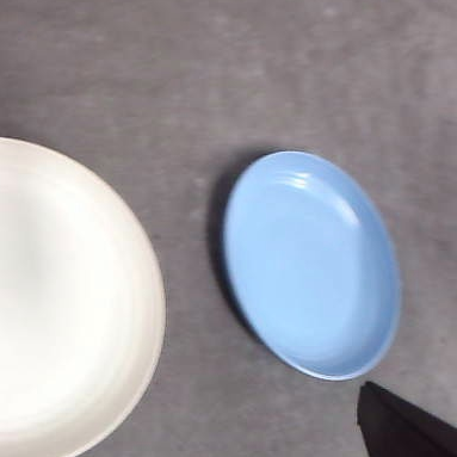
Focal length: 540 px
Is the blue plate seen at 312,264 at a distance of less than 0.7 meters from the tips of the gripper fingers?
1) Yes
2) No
1)
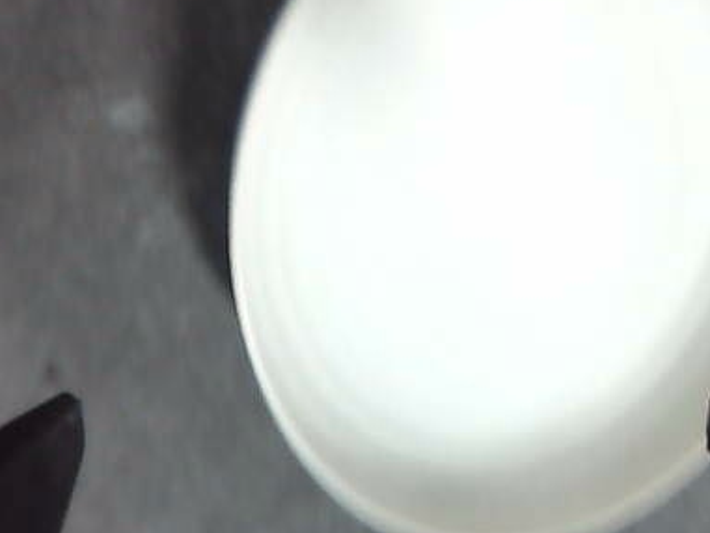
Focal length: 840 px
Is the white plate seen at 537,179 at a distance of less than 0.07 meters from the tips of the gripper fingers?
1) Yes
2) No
2)
